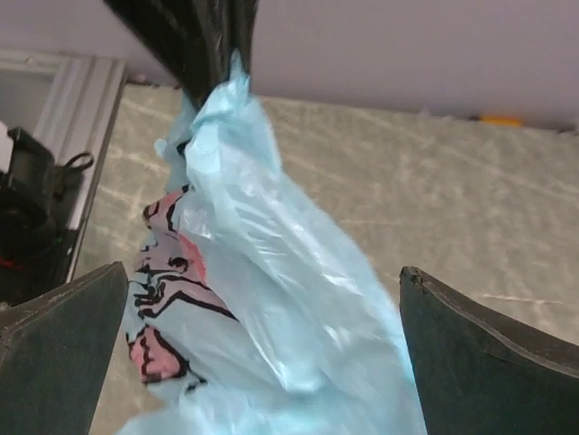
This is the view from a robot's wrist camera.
(1) Does the camera see the spot at (x=495, y=302) from a shorter distance than the spot at (x=45, y=328)?
Solution: no
(2) The spot at (x=528, y=329) and the spot at (x=550, y=213): which of them is farther from the lens?
Solution: spot at (x=550, y=213)
